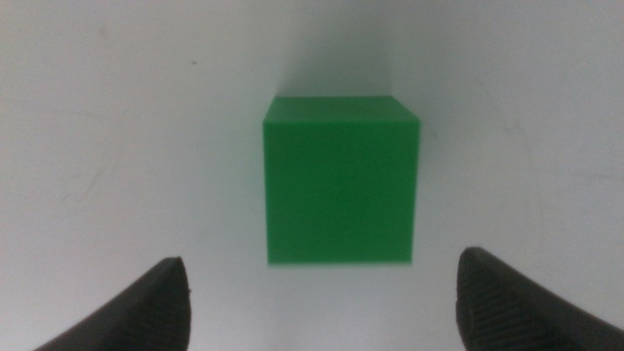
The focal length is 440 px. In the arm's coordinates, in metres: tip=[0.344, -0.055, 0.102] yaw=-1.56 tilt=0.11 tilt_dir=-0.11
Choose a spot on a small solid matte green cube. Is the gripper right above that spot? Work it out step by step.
Small solid matte green cube: pixel (341, 140)
Where the gripper would land: (327, 249)
Error right in the image ≈ 0.005 m
Error up in the image ≈ 0.035 m
Image right, in the arm's axes = (cos(yaw), sin(yaw)) = (cos(-1.56), sin(-1.56)) = (0.011, -1.000)
Image up, in the arm's axes = (-sin(yaw), cos(yaw)) = (1.000, 0.011)
Move = error right * image right + error up * image up = 0.005 * (0.011, -1.000) + 0.035 * (1.000, 0.011) = (0.035, -0.005) m
Target = tip + move = (0.344, -0.055) + (0.035, -0.005) = (0.379, -0.060) m
Length of the move = sqrt(0.035^2 + (-0.005)^2) = 0.035 m
Lined up (within 0.02 m)? 0.035 >= 0.02, so no
